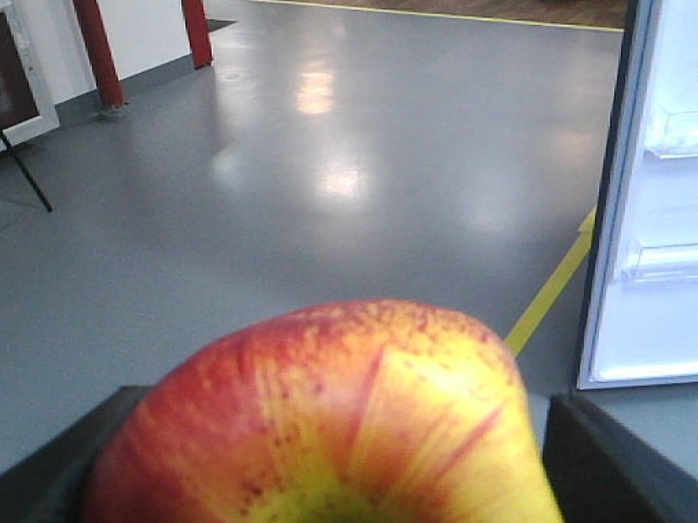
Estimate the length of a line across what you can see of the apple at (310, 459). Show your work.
Actual size ≈ 6.1 cm
Opposite edges: (96, 459), (539, 459)
Size in pixels = 539 − 96 = 443 px
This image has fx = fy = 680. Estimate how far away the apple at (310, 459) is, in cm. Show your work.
Distance from the camera = focal length × actual size ÷ size in pixels = 680 × 6.1 ÷ 443 = 9.4 cm
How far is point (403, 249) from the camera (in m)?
2.36
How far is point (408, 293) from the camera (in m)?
2.12
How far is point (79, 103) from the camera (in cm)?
352.5
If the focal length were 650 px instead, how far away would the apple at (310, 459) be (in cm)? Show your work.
Distance from the camera = focal length × actual size ÷ size in pixels = 650 × 6.1 ÷ 443 = 9.0 cm
